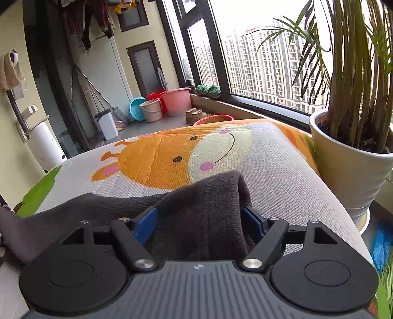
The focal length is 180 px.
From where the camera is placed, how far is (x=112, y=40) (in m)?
1.983

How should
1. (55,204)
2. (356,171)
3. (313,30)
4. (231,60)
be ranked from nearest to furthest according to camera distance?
(55,204) < (356,171) < (313,30) < (231,60)

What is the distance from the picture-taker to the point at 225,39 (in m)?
1.304

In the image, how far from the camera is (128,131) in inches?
90.90

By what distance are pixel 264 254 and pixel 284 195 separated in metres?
0.119

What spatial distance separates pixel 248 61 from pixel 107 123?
1859mm

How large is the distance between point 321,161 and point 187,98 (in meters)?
2.038

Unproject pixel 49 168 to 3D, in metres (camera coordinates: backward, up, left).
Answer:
(-0.628, 0.001, 0.671)

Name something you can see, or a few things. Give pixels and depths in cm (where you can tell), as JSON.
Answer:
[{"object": "blanket", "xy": [270, 177], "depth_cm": 19.0}, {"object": "white pot", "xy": [348, 171], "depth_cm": 33.3}, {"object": "garment", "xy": [98, 210]}]

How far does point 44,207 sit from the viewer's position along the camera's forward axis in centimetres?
26.1

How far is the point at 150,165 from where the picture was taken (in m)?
0.279

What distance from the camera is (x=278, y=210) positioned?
0.154 metres

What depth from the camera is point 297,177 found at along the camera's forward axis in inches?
7.13

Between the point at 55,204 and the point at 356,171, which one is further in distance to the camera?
the point at 356,171

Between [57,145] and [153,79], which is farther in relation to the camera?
[153,79]

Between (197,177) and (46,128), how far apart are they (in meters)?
0.802

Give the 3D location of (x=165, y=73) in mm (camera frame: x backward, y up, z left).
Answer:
(-2593, 1493, 537)

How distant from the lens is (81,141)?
1.808 meters
